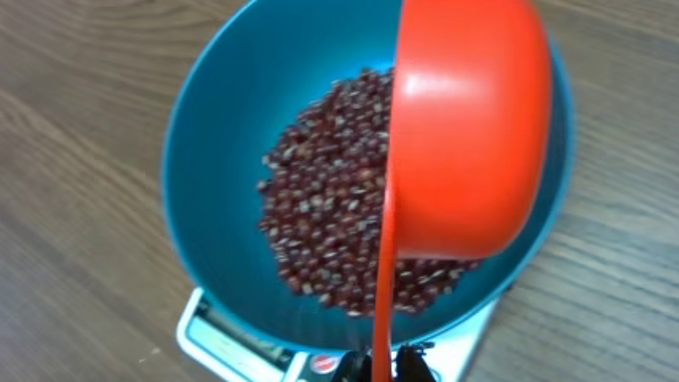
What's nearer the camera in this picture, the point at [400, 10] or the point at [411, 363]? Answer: The point at [411, 363]
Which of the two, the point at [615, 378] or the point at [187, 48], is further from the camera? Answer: The point at [187, 48]
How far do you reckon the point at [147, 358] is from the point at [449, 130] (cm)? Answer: 29.0 cm
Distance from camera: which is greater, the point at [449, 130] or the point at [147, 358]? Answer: The point at [147, 358]
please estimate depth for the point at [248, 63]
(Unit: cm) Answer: 25.2 cm
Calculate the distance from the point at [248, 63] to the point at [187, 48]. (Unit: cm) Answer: 15.4 cm
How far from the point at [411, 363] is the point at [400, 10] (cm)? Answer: 19.7 cm
